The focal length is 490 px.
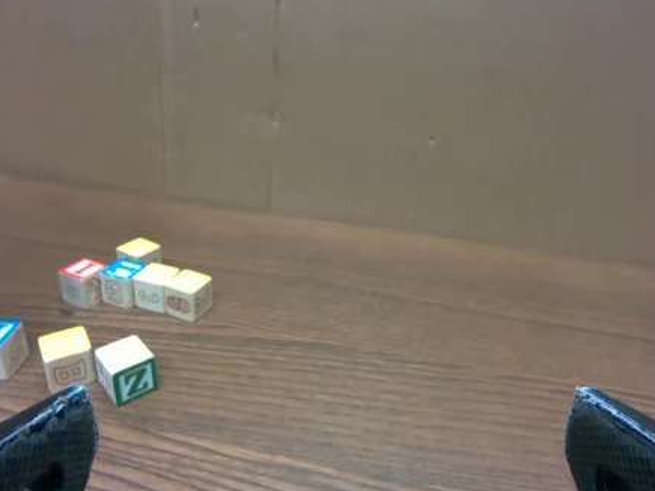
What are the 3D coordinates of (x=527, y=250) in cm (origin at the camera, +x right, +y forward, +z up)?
(25.0, 60.8, -0.6)

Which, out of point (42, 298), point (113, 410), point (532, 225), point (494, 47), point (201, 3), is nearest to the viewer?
point (113, 410)

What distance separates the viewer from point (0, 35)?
2.023 feet

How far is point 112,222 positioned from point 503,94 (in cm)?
47.8

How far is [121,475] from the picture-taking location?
287 mm

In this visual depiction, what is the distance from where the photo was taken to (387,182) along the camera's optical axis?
23.88 inches

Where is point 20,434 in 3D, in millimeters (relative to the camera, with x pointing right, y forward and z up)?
(-46, 73, -28)

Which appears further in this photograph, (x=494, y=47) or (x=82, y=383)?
(x=494, y=47)

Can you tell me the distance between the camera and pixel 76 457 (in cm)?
8.9

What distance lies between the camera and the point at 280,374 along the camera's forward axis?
0.373 metres

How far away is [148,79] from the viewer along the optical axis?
1.979 feet

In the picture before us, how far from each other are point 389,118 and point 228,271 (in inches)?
10.17

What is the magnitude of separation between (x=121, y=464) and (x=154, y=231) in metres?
0.326

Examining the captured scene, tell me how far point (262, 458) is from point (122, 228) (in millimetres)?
368

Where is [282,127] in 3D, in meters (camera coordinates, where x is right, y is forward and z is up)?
(-0.056, 0.599, 0.146)

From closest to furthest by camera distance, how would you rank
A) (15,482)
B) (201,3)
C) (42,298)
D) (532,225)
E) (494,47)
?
(15,482) → (42,298) → (494,47) → (201,3) → (532,225)

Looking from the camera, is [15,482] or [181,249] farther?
[181,249]

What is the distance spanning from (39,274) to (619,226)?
0.639 meters

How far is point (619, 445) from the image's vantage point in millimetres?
78

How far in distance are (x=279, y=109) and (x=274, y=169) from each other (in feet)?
0.251

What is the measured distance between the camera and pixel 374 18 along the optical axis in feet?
1.741

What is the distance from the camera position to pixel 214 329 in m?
0.416

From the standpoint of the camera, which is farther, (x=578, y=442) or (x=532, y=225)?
(x=532, y=225)
